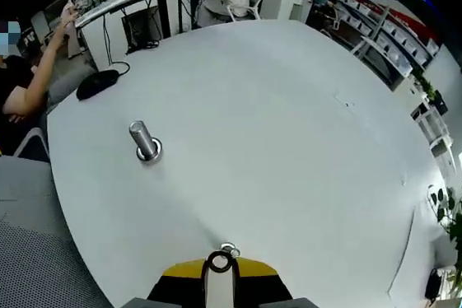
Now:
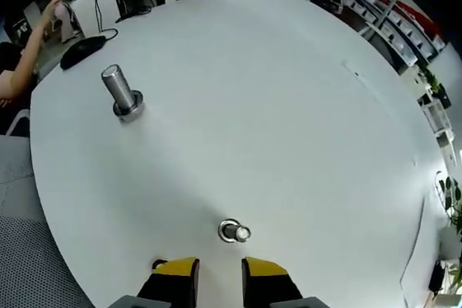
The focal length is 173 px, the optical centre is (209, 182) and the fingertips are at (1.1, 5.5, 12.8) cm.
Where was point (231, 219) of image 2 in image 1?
[229, 242]
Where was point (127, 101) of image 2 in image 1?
[149, 150]
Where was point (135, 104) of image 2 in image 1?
[156, 151]
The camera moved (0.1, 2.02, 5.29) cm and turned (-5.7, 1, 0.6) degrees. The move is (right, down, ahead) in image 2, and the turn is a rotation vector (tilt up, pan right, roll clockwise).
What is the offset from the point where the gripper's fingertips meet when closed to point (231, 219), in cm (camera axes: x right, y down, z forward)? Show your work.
Match in image 1: (229, 242)
Lens distortion: small
Without the rotation = (229, 242) rotated by (5.7, -1, -0.6) degrees = (226, 223)
Parallax in x = 226 - 231 = -5 px, too small to triangulate
Depth by eye ≈ 16.1 cm
Right of the camera = (x - centre x) × depth / focal length = (231 - 209) × 16.1 / 173 = 2.0 cm
Down from the camera = (y - centre y) × depth / focal length = (219 - 182) × 16.1 / 173 = 3.4 cm
Offset = (right, down, depth) - fingertips = (2.0, 3.4, 16.1) - (1.1, 5.5, 12.8) = (0.9, -2.1, 3.3) cm
If I closed now, would that point be between the fingertips? no
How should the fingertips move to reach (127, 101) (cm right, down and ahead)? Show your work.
Match in image 1: (149, 150)
Lens distortion: too large to triangulate
Depth by eye ≈ 14.9 cm
Right of the camera ≈ -8.5 cm
Down from the camera ≈ -8.3 cm
Offset = (right, down, depth) - fingertips = (-8.5, -8.3, 14.9) - (1.1, 5.5, 12.8) = (-9.6, -13.8, 2.1) cm
If I closed now, would that point be between the fingertips? no
